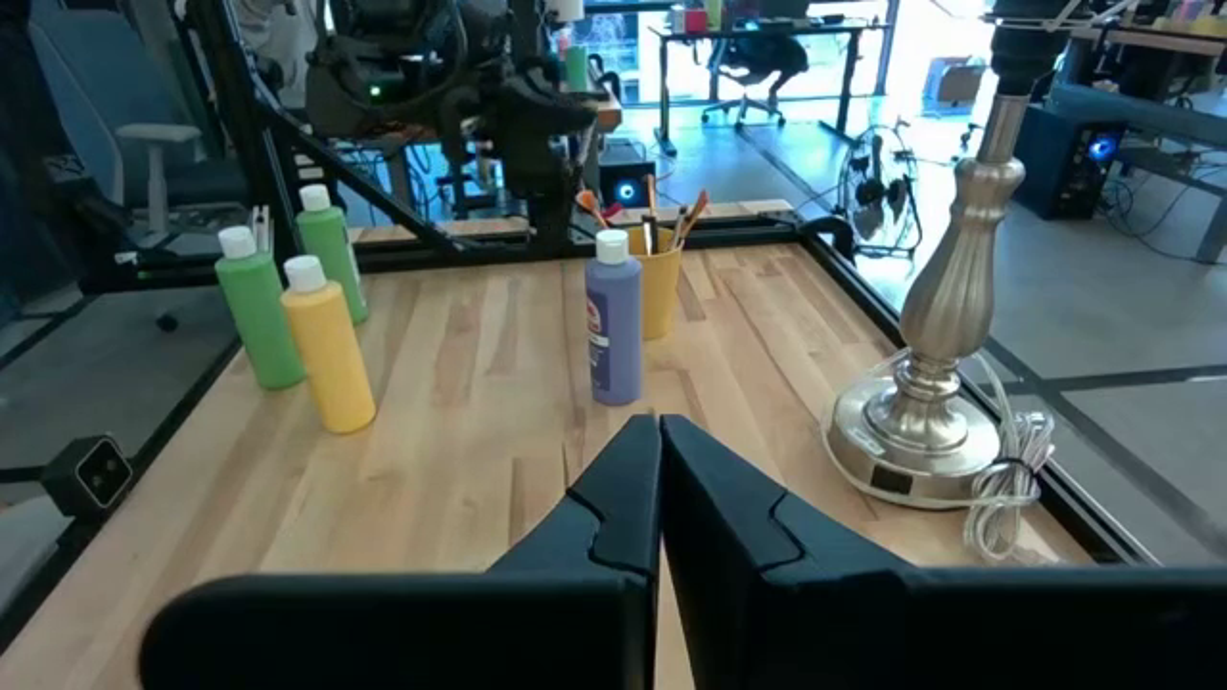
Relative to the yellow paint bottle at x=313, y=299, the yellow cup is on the right in the image.
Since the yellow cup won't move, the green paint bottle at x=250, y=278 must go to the right in the image to meet it.
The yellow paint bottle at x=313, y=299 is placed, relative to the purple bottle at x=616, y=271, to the left in this shot.
